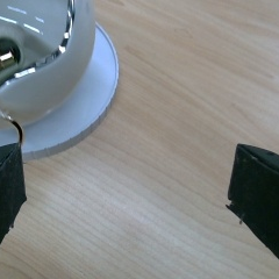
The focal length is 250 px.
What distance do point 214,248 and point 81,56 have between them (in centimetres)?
16.1

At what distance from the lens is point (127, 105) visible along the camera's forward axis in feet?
0.744

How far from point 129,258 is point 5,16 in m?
0.206

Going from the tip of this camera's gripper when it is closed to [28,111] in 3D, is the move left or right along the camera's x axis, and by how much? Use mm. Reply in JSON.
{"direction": "left", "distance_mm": 54}

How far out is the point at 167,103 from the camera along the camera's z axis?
23.7 centimetres

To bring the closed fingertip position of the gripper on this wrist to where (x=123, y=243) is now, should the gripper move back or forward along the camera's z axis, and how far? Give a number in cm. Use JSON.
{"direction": "forward", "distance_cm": 6.5}

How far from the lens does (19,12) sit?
0.604ft

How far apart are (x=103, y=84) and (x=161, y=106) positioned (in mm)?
57

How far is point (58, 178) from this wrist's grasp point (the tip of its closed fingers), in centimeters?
9.4

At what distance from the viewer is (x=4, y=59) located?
0.369ft

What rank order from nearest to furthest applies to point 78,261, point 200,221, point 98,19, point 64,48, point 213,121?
point 64,48 < point 78,261 < point 200,221 < point 213,121 < point 98,19

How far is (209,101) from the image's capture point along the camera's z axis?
24.7 centimetres

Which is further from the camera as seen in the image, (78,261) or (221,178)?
(221,178)

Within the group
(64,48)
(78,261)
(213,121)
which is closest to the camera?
(64,48)

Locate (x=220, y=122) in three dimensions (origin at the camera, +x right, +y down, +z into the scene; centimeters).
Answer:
(7.1, -1.5, 23.9)

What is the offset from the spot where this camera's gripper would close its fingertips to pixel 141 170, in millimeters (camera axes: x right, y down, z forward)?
(8, 18, 91)

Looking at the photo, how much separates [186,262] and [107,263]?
5.6cm

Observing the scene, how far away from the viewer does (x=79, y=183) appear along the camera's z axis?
188 mm

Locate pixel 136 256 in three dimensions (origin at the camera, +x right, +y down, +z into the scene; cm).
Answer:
(-0.2, 8.1, 17.6)

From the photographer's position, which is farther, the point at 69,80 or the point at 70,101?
the point at 70,101

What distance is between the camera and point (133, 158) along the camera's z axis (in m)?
0.206

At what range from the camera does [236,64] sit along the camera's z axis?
276mm

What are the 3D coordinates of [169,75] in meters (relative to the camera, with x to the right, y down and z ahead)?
(0.028, -0.063, 0.251)

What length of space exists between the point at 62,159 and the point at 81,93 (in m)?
0.057

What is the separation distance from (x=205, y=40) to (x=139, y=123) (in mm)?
132

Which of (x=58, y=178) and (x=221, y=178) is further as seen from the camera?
(x=221, y=178)

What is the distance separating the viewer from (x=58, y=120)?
0.627ft
